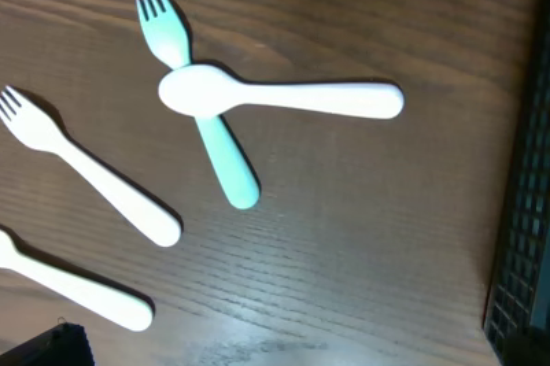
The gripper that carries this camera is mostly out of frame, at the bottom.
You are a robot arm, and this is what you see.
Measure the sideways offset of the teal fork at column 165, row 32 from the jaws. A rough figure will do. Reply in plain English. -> 3 in left to line up with the teal fork at column 165, row 32.
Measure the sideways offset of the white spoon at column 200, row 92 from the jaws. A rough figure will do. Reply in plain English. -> 2 in left to line up with the white spoon at column 200, row 92.
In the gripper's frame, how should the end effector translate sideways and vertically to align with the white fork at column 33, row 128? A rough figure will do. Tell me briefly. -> You'd move 7 in left and 1 in down.
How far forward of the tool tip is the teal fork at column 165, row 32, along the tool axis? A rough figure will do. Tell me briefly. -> 9 in in the pointing direction.
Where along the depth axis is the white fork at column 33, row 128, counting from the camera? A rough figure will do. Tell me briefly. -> The depth is 12 in.
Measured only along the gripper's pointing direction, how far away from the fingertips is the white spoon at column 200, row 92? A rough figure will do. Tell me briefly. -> Approximately 9 in.
